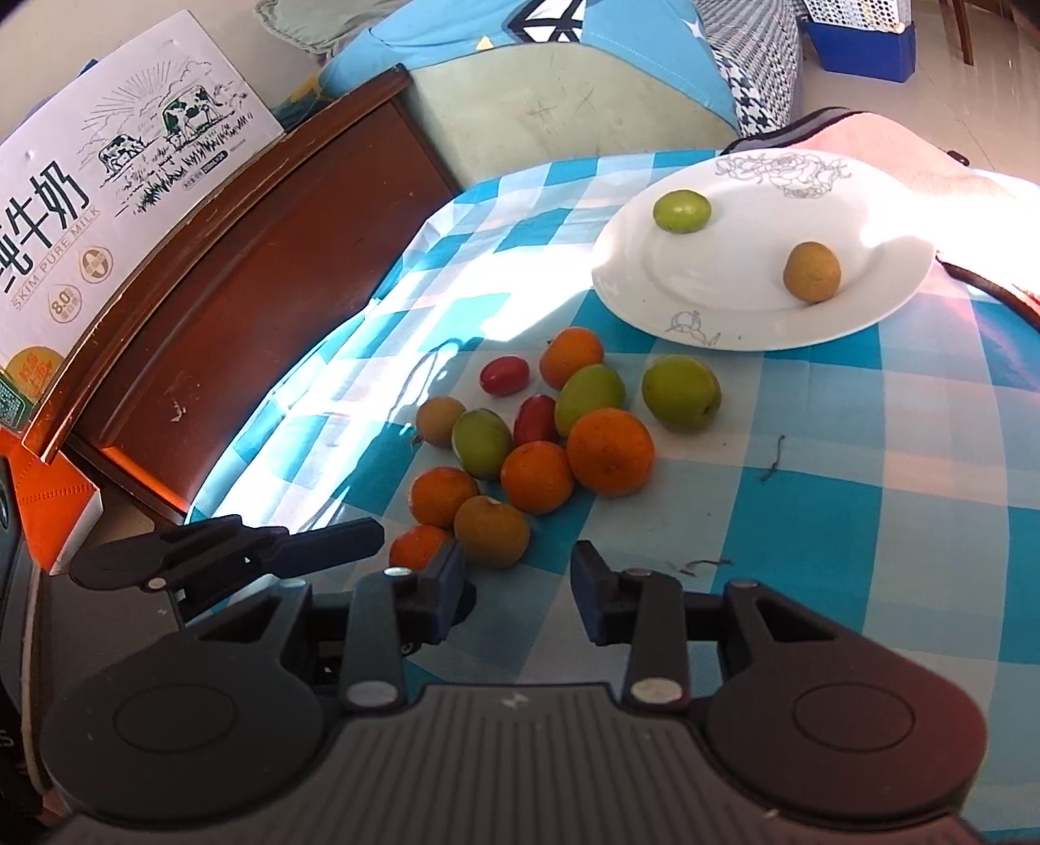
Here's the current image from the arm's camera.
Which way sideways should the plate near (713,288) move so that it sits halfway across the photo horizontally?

left

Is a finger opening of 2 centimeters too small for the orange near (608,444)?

Yes.

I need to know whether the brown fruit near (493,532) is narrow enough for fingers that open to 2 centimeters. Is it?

No.

